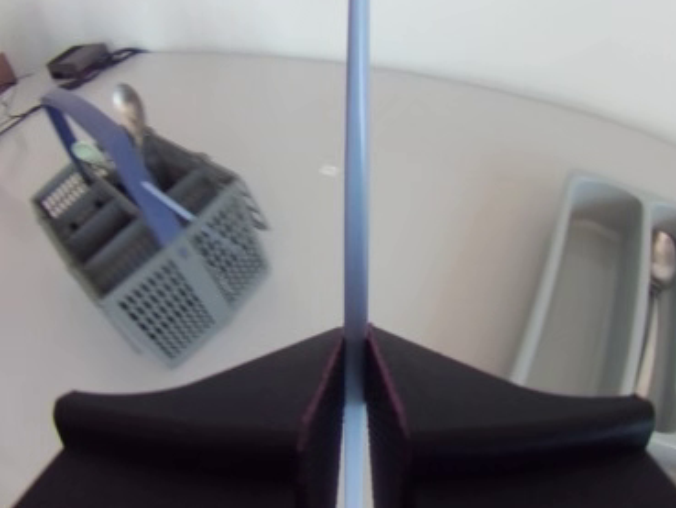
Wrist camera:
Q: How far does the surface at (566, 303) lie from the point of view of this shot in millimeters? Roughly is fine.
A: 333
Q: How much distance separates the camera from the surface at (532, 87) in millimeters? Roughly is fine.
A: 547
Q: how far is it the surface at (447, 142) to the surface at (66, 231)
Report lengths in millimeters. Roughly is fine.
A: 452
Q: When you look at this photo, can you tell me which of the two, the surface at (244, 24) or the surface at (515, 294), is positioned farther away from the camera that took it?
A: surface at (244, 24)
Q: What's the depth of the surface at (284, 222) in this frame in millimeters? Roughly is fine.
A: 449
